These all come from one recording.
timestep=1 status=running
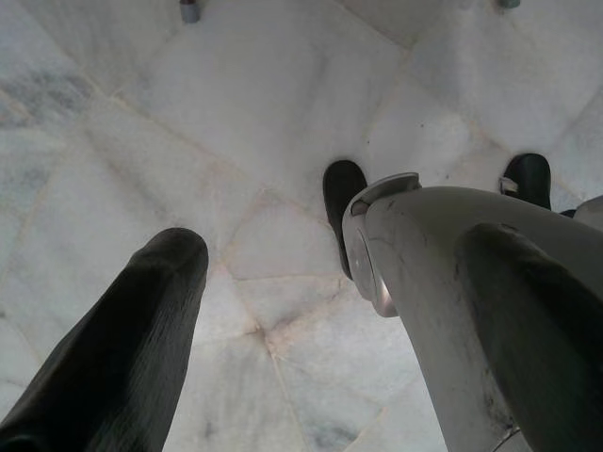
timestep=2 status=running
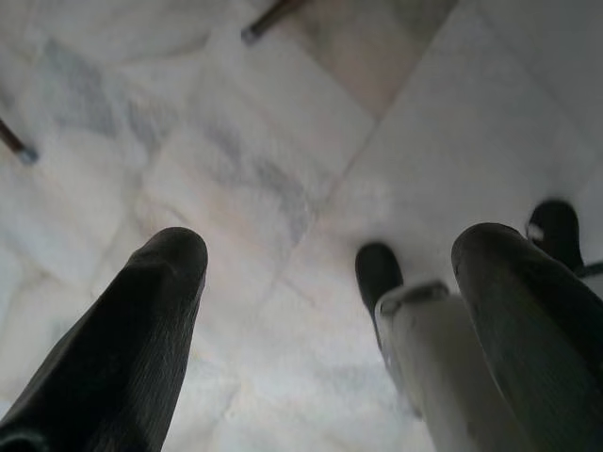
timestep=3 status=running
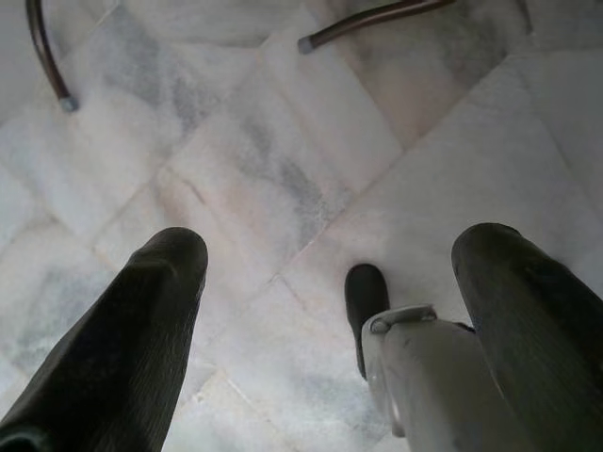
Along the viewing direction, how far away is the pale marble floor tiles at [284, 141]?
Approx. 24.5 inches

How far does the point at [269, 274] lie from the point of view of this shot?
Approx. 24.6 inches

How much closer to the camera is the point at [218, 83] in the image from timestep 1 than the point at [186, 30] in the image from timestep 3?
3.5 inches

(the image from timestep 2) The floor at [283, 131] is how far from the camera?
Approx. 23.3 inches

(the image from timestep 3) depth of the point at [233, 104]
Approx. 24.8 inches

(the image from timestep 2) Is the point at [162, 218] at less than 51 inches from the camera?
Yep

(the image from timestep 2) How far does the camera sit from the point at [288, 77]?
Approx. 23.0 inches

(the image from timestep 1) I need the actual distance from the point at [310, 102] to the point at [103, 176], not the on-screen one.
Approx. 12.7 inches

